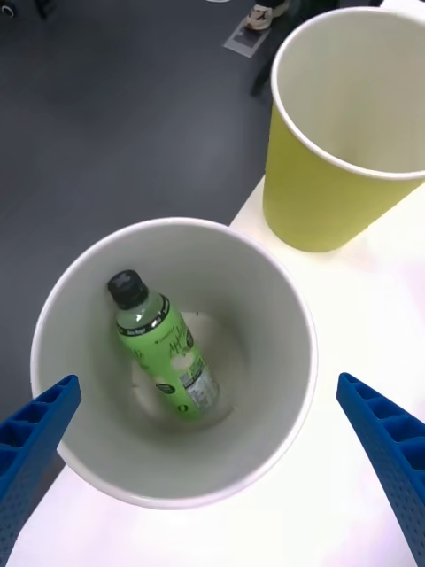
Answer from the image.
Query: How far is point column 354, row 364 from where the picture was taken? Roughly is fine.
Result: About 48 cm.
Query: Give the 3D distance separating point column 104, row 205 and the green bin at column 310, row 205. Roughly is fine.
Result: About 118 cm.
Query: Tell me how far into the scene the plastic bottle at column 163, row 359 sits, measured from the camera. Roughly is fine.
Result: About 33 cm.
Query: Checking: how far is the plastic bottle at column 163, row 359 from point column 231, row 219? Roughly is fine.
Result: About 113 cm.
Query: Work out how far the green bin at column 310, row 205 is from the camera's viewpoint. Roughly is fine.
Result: About 39 cm.
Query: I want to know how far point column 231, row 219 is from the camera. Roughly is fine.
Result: About 140 cm.
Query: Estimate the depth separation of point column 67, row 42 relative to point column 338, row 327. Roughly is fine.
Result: About 119 cm.
